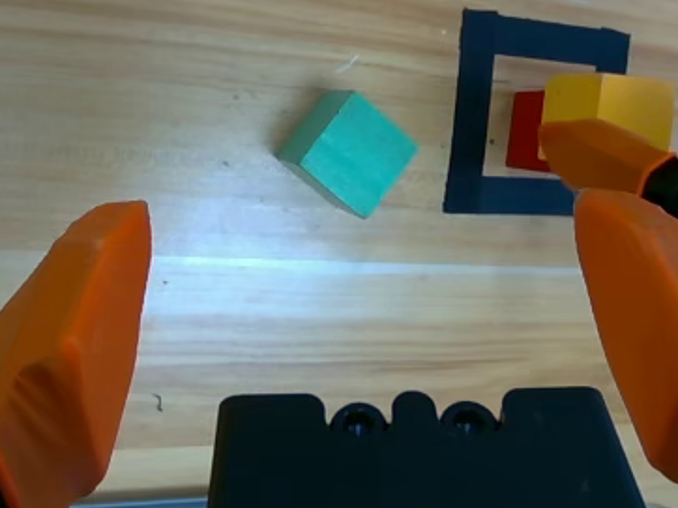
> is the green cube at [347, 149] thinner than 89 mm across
Yes.
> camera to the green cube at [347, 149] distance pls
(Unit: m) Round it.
Roughly 0.32 m.
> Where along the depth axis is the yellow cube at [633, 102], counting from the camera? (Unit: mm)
About 318 mm.
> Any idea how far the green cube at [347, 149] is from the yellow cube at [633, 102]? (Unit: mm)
They're about 126 mm apart.
